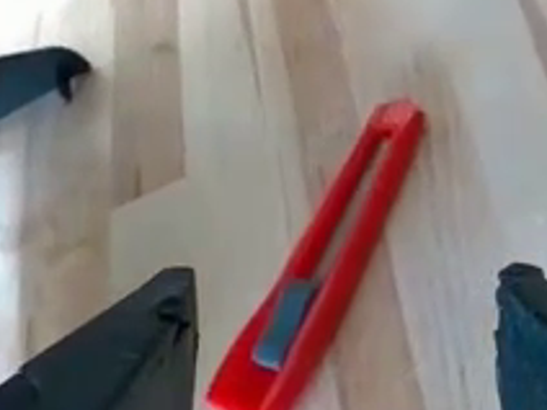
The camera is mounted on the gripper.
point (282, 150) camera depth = 37.4 centimeters.
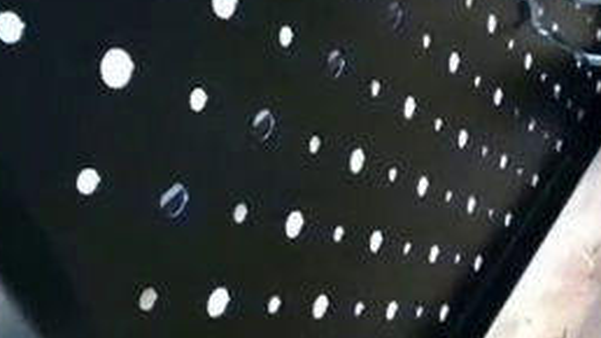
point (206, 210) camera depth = 14.7 centimeters.
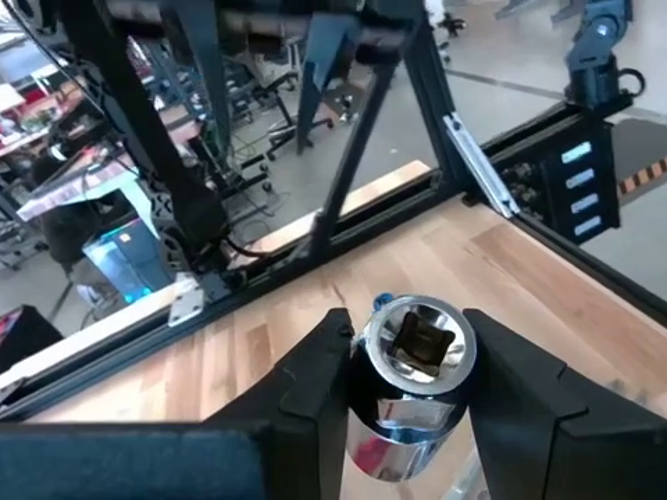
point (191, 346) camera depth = 60.5 centimeters.
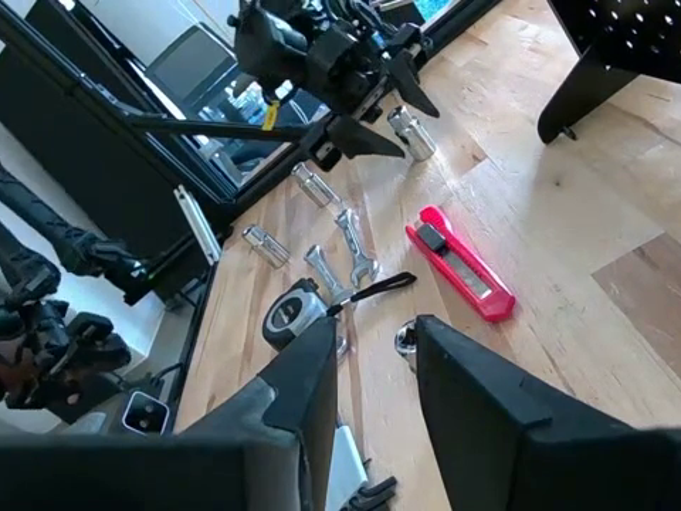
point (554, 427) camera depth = 5.8 centimeters.
